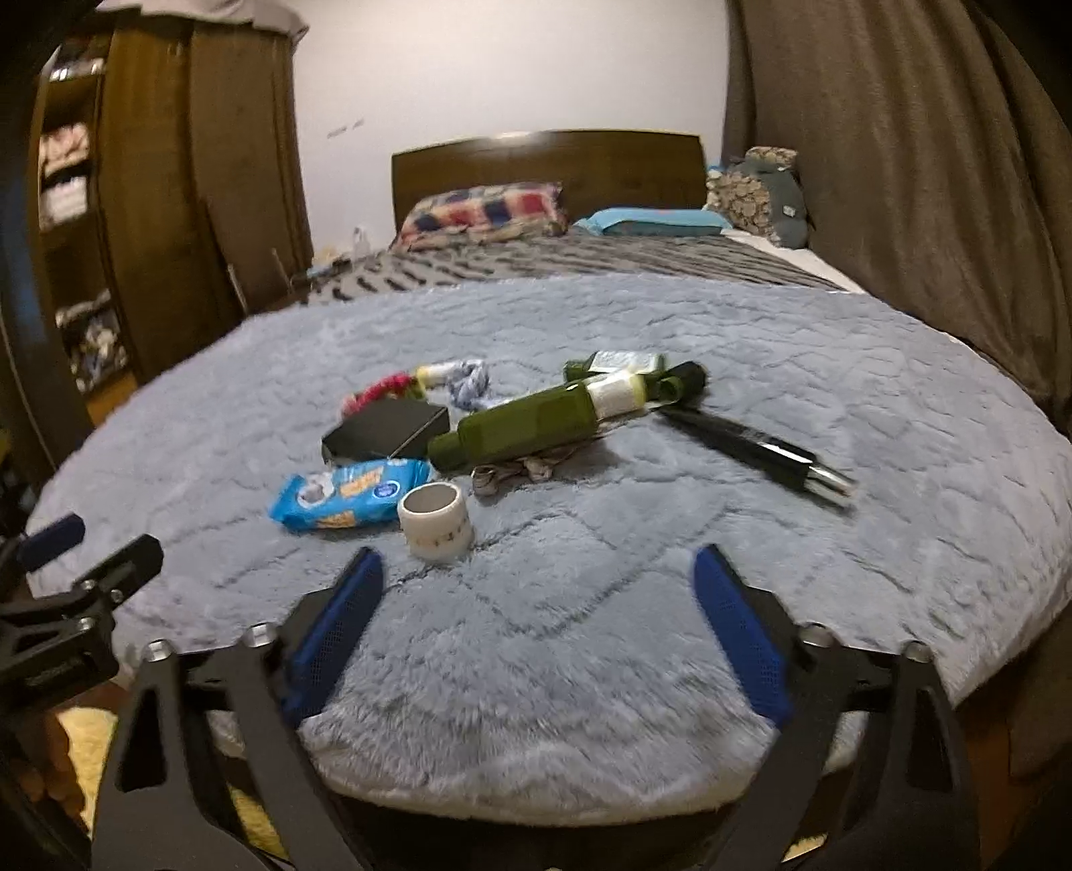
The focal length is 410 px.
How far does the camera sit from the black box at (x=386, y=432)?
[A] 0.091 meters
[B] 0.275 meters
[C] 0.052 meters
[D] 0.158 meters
[B] 0.275 meters
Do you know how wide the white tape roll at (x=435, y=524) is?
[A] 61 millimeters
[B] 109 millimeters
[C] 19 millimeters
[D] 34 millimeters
[D] 34 millimeters
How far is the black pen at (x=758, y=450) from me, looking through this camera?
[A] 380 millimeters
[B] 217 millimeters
[B] 217 millimeters
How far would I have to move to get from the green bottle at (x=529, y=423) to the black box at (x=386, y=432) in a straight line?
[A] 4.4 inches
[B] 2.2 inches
[A] 4.4 inches
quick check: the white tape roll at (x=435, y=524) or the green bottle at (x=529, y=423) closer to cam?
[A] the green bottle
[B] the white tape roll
[B] the white tape roll
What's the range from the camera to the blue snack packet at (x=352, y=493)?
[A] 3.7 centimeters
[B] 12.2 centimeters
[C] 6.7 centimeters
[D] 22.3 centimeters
[D] 22.3 centimeters
